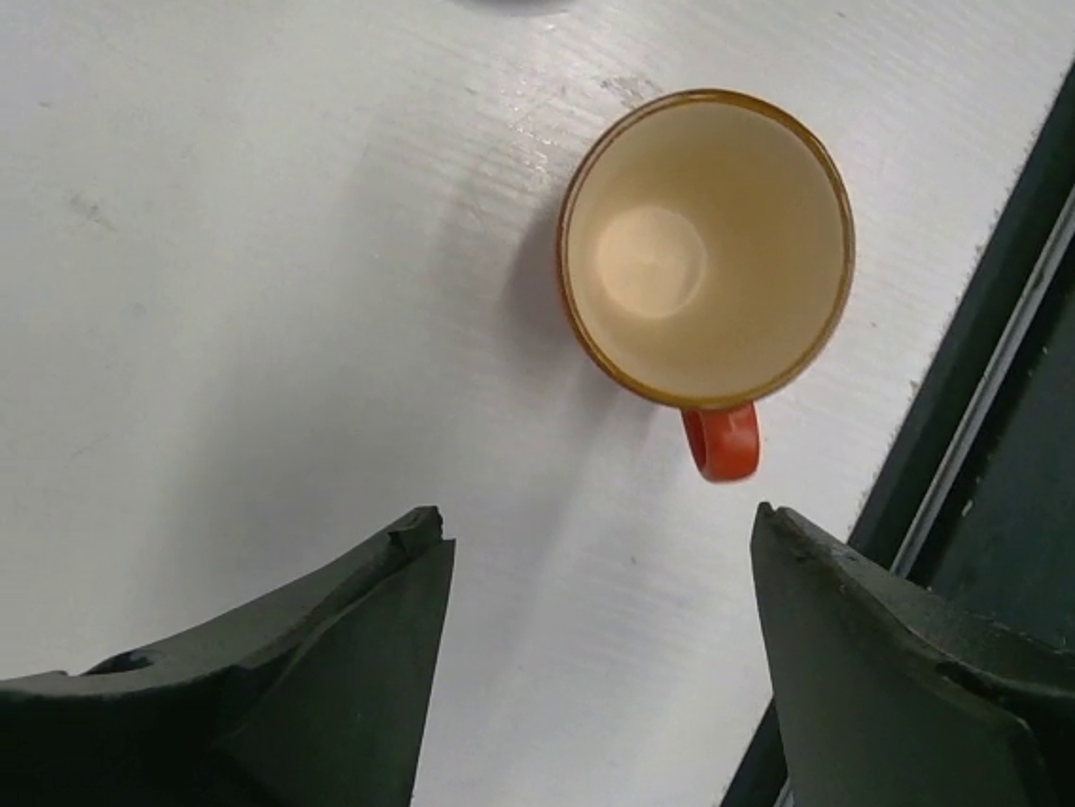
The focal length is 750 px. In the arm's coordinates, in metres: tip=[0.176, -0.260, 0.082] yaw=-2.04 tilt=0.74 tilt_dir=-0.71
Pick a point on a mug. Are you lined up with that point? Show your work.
Mug: pixel (704, 237)
Going straight down, the gripper lands at: (557, 460)
Error right in the picture ≈ 0.040 m
Error up in the picture ≈ 0.061 m
Picture right, in the arm's axes = (cos(yaw), sin(yaw)) = (cos(-2.04), sin(-2.04)) = (-0.452, -0.892)
Picture up, in the arm's axes = (-sin(yaw), cos(yaw)) = (0.892, -0.452)
Move = error right × picture right + error up × picture up = 0.040 × (-0.452, -0.892) + 0.061 × (0.892, -0.452) = (0.036, -0.063) m
Goal = tip + move = (0.176, -0.260) + (0.036, -0.063) = (0.212, -0.323) m
Length of the move = √(0.036² + (-0.063)²) = 0.073 m
Lined up (within 0.02 m)? 0.073 ≥ 0.02, so no
